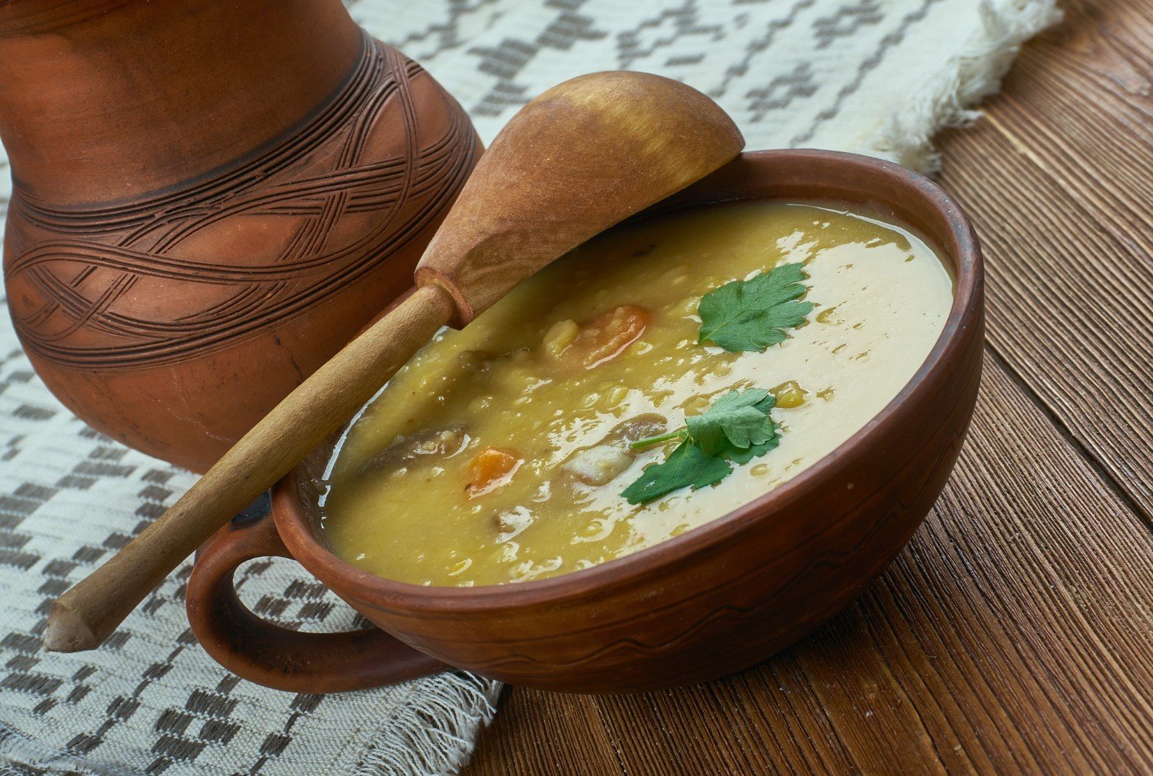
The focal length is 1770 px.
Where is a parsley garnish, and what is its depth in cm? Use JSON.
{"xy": [709, 446], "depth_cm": 35.0}
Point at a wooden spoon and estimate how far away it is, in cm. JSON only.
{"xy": [459, 279], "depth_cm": 40.9}
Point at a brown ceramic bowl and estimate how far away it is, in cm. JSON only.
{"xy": [672, 578], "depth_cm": 32.2}
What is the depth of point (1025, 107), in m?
0.541
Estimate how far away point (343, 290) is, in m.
0.437
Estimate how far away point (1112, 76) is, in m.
0.530
